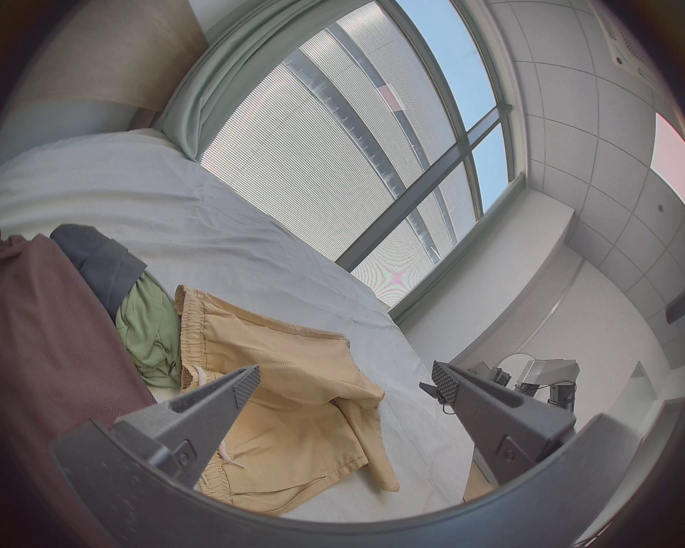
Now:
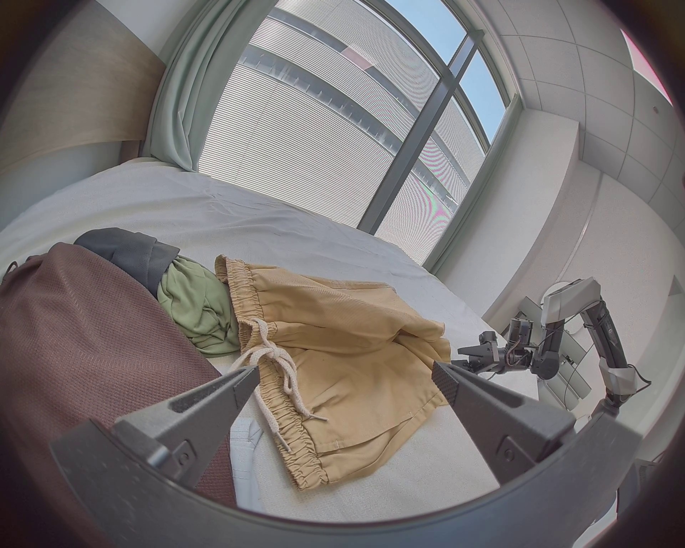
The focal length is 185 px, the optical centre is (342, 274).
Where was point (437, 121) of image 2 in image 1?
[444, 178]
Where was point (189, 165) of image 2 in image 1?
[193, 154]
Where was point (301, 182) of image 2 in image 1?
[295, 204]
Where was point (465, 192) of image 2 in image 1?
[450, 250]
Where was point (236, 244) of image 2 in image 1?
[205, 265]
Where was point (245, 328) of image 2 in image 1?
[187, 374]
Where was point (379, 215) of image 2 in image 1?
[362, 253]
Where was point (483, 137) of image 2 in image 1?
[478, 206]
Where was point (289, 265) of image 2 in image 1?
[251, 300]
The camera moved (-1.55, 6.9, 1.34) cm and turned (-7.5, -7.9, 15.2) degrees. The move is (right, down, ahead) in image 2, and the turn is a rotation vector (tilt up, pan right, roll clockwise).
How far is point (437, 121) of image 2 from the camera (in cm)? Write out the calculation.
In image 1: (444, 178)
Lens distortion: too large to triangulate
Depth ≈ 114.1 cm
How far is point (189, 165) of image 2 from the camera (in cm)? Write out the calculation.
In image 1: (193, 154)
Lens distortion: too large to triangulate
Depth ≈ 65.5 cm
